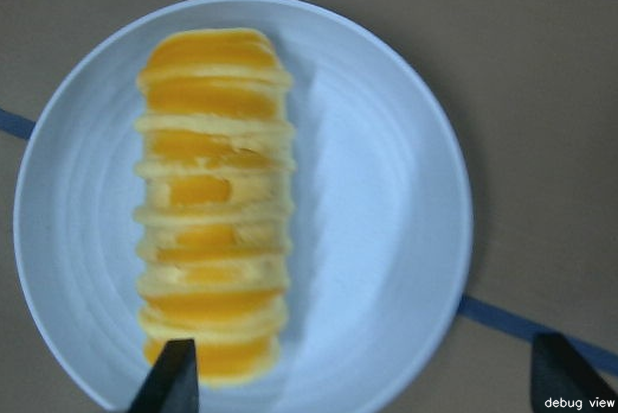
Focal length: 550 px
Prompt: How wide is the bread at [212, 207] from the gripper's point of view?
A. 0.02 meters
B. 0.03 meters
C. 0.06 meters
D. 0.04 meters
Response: C

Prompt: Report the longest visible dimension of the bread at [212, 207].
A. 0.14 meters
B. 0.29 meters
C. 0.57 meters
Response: A

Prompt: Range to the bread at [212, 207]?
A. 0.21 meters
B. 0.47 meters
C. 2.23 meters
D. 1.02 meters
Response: A

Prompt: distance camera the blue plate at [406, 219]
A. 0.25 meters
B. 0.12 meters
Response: A

